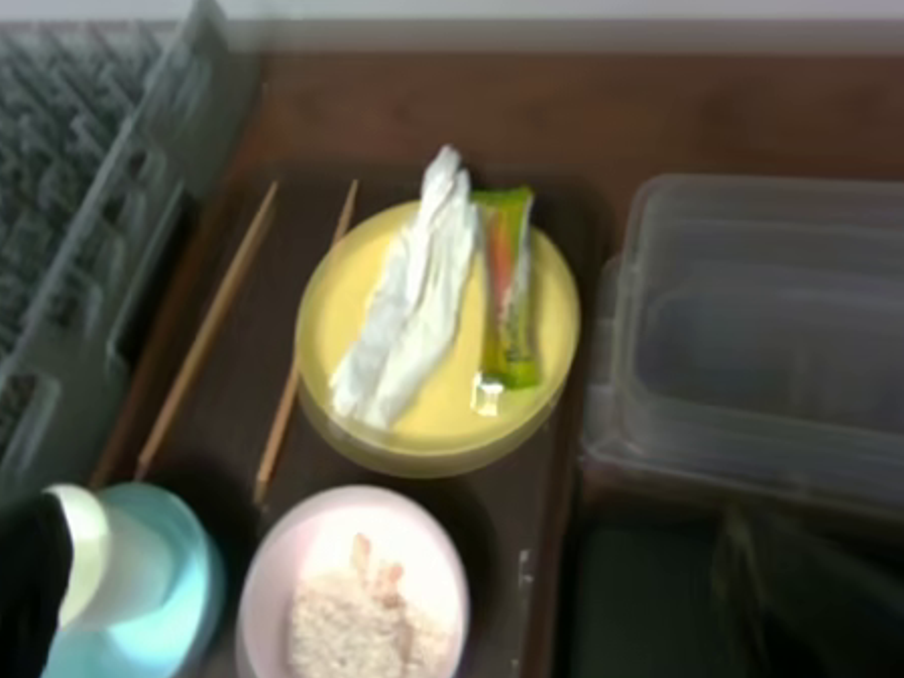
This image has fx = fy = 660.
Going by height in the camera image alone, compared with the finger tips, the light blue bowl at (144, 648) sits lower.
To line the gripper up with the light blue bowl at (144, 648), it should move 13.1 cm to the left and 24.2 cm down.
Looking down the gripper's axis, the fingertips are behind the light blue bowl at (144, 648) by 17.4 cm.
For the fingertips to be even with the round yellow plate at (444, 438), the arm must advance 26.7 cm.
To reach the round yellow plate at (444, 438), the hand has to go right.
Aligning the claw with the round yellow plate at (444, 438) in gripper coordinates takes 3.6 cm to the right and 16.8 cm down.
